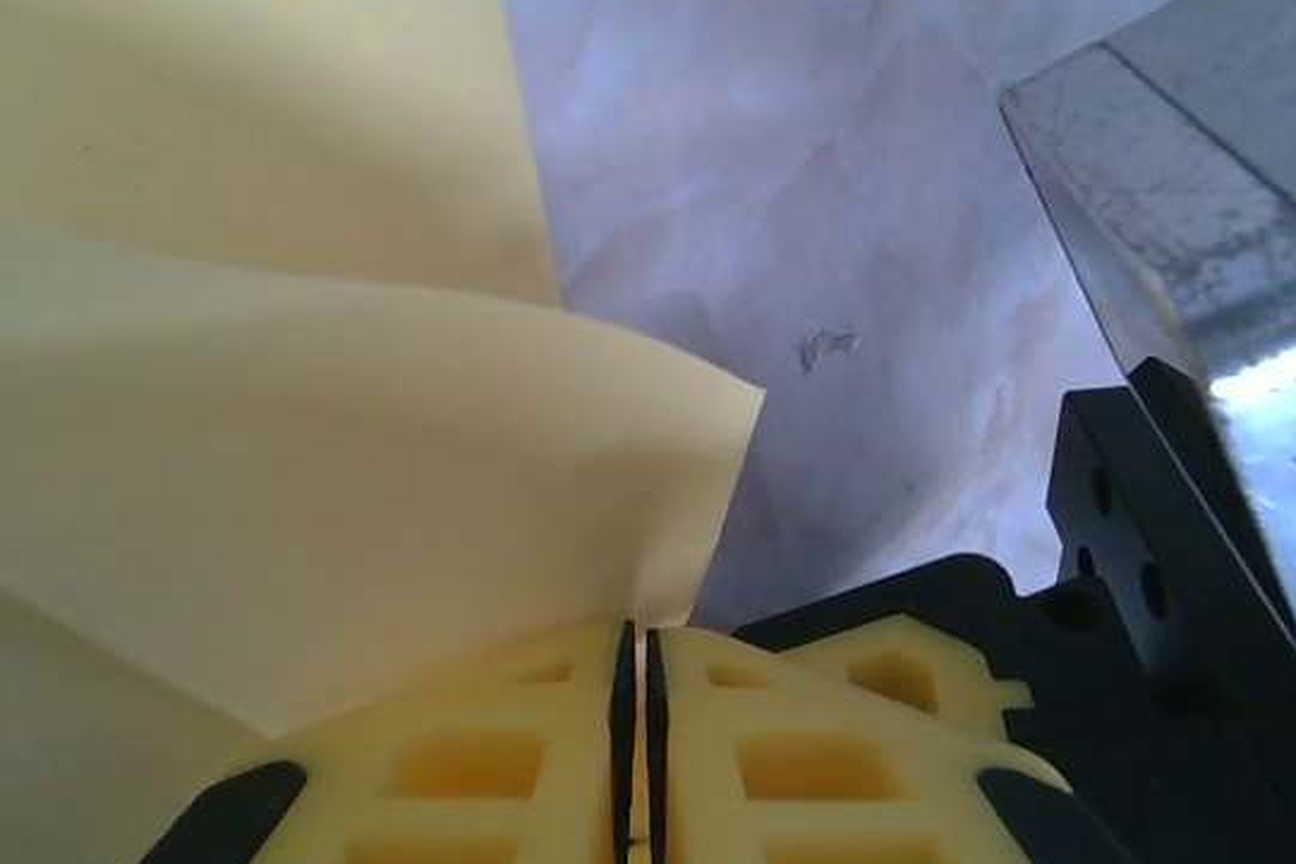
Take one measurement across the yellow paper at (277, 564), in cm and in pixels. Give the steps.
Real size ~ 4.0 cm
Endpoints: (251, 724), (325, 280)
Size in pixels = sqrt((325 - 251)**2 + (724 - 280)**2) = 450 px
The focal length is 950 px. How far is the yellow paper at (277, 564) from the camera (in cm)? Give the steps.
Distance from the camera = focal length * real size / size in pixels = 950 * 4.0 / 450 = 8.4 cm
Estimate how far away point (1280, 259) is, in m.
0.056
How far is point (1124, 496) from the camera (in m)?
0.115
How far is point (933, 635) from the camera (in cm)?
11.0
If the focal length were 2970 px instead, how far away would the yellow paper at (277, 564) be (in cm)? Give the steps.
Distance from the camera = focal length * real size / size in pixels = 2970 * 4.0 / 450 = 26.4 cm
